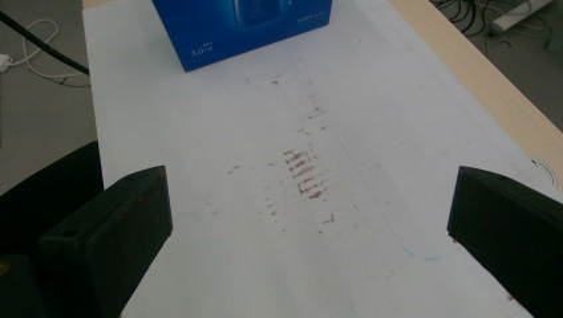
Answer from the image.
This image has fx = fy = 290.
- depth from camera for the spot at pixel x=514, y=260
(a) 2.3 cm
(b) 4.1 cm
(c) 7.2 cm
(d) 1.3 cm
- (c) 7.2 cm
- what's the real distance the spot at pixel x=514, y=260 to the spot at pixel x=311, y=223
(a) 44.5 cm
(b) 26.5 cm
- (b) 26.5 cm
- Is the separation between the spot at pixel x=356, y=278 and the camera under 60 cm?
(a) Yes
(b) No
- (a) Yes
